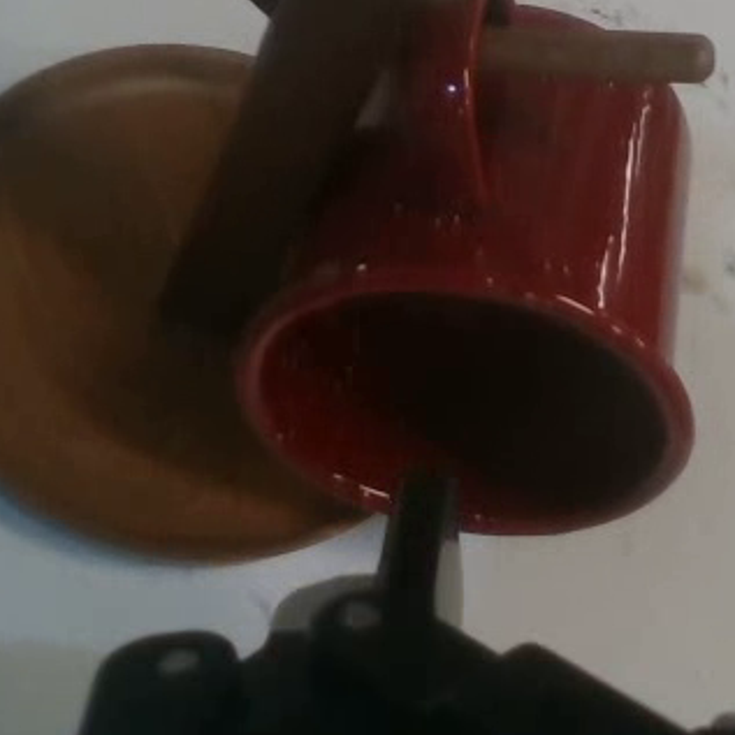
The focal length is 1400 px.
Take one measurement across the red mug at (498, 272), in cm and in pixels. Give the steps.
Physical size ≈ 8.0 cm
Opposite edges: (328, 185), (668, 360)
Apparent size = √((668 - 328)² + (360 - 185)²) = 382 px
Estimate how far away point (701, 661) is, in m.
0.393
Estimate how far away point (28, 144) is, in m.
0.366
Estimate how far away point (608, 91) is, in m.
0.308
